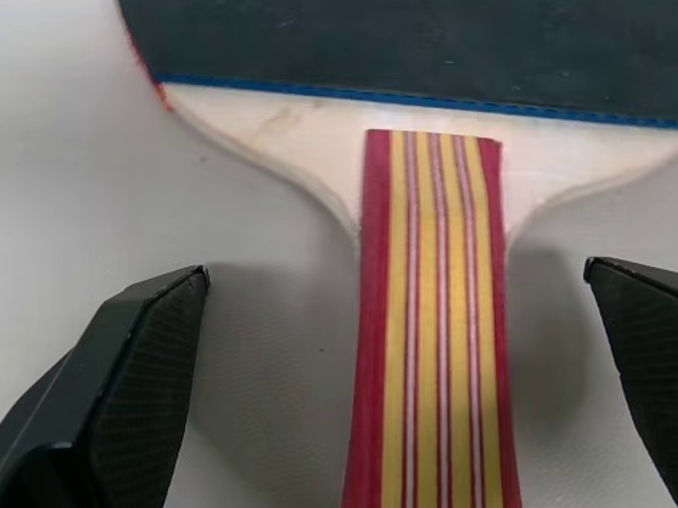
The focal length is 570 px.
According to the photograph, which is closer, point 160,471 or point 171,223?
point 160,471

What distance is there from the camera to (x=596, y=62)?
0.406 feet

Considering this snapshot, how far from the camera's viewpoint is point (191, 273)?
9.2 cm

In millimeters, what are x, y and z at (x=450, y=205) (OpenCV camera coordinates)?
(19, -8, 95)

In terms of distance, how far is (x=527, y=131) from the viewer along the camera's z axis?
112 millimetres

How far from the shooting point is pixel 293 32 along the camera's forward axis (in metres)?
0.11

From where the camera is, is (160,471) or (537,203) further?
(537,203)

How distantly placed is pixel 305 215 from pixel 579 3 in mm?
81

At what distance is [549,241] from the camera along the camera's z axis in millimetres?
121

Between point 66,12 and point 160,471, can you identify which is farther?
point 66,12

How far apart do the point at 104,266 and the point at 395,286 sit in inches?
2.15

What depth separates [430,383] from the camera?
0.08m

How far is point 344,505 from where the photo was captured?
0.261ft

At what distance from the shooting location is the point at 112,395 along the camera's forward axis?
0.06 m

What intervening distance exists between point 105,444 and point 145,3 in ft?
0.30

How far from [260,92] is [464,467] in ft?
0.24

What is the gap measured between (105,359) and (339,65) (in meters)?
0.07

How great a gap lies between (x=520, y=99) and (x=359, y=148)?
0.120 ft

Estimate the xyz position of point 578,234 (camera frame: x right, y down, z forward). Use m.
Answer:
(0.052, -0.004, 0.121)

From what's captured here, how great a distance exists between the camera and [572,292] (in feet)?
0.38

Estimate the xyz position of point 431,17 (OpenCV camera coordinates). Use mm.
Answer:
(19, -49, 114)
